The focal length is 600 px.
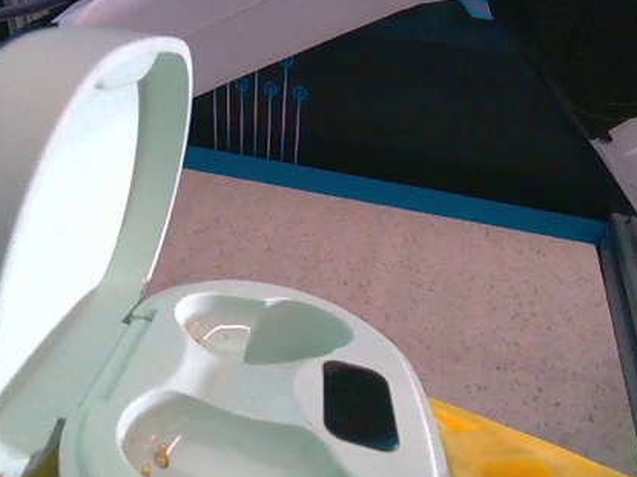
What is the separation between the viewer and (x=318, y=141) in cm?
73.3

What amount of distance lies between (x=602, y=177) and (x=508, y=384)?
30.0cm

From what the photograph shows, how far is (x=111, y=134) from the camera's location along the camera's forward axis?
7.7 centimetres

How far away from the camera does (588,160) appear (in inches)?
26.15

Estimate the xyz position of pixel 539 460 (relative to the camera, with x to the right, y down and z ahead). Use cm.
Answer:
(2.4, 2.5, 7.1)

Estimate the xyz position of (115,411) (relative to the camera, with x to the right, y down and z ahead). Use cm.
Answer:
(-2.1, 1.8, 6.1)

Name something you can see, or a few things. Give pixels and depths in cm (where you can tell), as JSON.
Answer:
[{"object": "charging case", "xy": [250, 473], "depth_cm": 6.1}, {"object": "lid", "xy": [36, 289], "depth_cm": 6.7}, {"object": "dark oval window", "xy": [361, 404]}]

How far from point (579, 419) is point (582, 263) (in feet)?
0.659

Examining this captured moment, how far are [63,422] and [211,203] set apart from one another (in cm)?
61.1

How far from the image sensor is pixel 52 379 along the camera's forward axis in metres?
0.066

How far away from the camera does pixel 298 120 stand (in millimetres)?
723

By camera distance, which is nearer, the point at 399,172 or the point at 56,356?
the point at 56,356

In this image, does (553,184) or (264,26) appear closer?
(264,26)

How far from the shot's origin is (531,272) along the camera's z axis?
1.975ft

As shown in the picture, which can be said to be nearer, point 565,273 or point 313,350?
point 313,350

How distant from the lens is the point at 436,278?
58.3cm

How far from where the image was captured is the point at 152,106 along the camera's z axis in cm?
8.2

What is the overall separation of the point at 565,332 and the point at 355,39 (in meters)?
0.360
